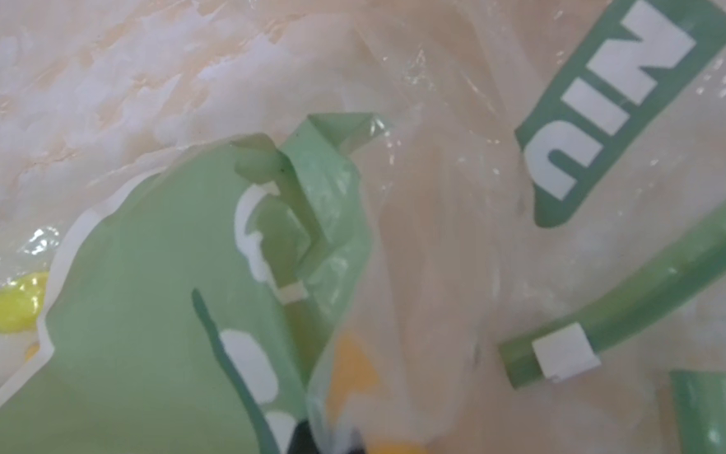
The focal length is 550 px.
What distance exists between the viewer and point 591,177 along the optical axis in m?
0.13

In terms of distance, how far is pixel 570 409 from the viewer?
0.17 meters

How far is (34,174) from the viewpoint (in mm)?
230

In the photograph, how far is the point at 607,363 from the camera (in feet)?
0.55

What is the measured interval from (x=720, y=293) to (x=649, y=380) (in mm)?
30

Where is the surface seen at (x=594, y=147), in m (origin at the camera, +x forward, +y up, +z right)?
(0.130, 0.018, 0.053)

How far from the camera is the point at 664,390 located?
16.2 cm

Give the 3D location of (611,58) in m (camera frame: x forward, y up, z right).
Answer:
(0.120, 0.035, 0.054)

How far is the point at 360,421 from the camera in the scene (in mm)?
95

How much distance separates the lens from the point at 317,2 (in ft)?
0.69

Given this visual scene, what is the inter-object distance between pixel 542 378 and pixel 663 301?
0.04 metres

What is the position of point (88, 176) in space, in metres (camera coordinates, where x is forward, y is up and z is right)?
(0.222, 0.020, -0.114)

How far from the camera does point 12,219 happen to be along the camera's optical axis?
9.00 inches

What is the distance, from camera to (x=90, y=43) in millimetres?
235

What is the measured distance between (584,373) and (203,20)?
18.4cm
